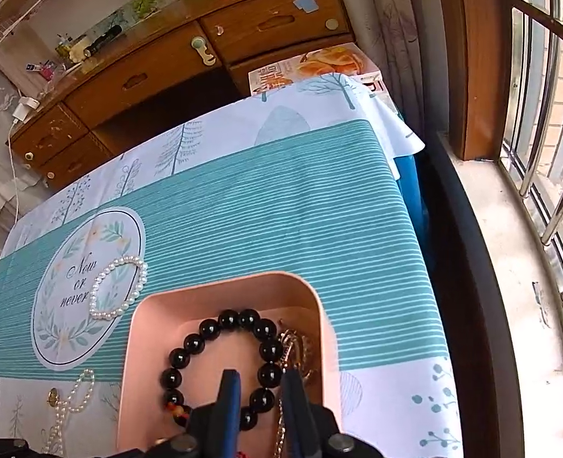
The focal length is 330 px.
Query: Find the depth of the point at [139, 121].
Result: 103.3 cm
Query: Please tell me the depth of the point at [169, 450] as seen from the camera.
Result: 6.4 cm
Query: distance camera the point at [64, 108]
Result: 83.2 cm
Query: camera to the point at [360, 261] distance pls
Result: 22.1 cm
